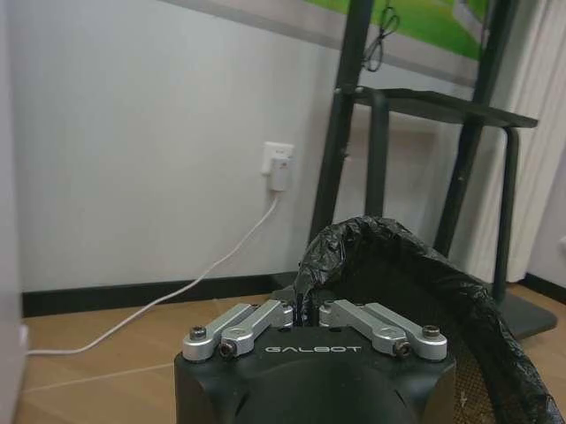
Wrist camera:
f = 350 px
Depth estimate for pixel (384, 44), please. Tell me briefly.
Looking through the camera, pixel (384, 44) is about 95.9 centimetres away.
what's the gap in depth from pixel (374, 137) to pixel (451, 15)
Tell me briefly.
How much farther pixel (451, 15) is than pixel (374, 137) from the camera: 33.5 centimetres.
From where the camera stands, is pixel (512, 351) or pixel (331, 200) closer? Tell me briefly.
Looking at pixel (512, 351) and pixel (331, 200), the camera sits closer to pixel (512, 351).
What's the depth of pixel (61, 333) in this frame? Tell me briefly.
In camera coordinates, pixel (61, 333) has a depth of 71.7 centimetres.
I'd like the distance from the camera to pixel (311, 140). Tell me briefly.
The camera is separated from pixel (311, 140) by 94.7 centimetres.
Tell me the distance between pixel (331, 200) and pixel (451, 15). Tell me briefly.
From pixel (331, 200) to pixel (451, 15) it is 70.9 centimetres.
